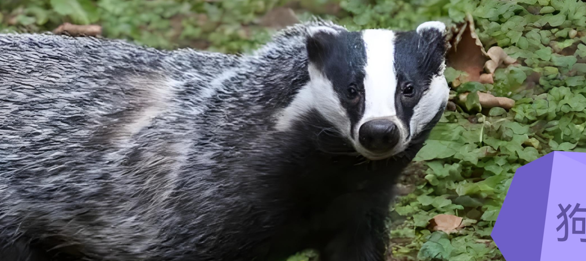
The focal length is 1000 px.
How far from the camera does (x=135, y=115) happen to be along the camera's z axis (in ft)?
12.2

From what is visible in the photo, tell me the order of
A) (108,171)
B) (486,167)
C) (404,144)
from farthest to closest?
(486,167) → (108,171) → (404,144)

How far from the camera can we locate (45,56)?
3.92m

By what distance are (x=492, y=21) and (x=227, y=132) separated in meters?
2.46

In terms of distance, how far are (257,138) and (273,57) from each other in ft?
1.24

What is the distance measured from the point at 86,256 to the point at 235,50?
7.10 ft

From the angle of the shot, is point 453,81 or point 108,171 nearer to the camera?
point 108,171

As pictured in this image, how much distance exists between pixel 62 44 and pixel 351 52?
1.40 m

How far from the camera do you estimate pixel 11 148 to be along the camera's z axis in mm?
3702

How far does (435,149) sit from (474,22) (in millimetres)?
1044

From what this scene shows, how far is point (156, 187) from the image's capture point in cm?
362

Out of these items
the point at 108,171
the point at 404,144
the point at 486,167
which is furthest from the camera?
the point at 486,167

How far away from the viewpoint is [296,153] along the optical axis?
10.9 feet

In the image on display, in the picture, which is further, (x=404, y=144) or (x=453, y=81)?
(x=453, y=81)

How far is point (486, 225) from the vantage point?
4.34 metres

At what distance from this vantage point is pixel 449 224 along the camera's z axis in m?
4.37

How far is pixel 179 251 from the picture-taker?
3.55 meters

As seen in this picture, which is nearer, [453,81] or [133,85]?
[133,85]

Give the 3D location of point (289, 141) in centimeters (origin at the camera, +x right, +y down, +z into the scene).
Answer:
(-1, 4, 334)

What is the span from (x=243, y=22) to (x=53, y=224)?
2542mm

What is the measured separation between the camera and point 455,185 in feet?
15.1

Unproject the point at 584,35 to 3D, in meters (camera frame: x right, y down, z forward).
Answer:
(1.56, -0.51, 5.35)

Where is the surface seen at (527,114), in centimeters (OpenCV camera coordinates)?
(115, -8, 491)
